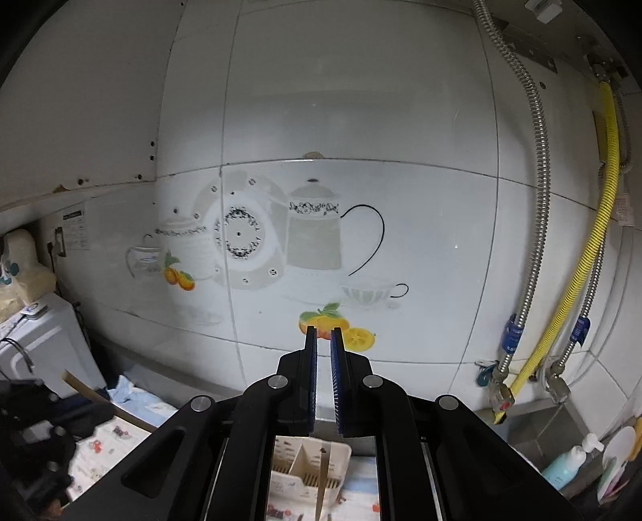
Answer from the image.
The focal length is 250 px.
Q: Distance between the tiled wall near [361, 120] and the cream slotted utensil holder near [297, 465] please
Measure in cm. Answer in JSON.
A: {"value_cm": 43.6}
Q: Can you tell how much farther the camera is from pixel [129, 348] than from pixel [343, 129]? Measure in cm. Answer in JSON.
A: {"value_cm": 20.7}
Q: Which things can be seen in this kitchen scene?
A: In view are a tiled wall, metal and yellow hoses, a sink, a plastic bottle, a cream utensil holder, a white appliance and black gripper jaws.
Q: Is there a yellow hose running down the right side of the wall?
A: Yes, there is.
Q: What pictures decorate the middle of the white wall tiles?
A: The tiles are decorated with pictures of grey-white crockery, such as a pot and cups, along with orange and yellow fruit.
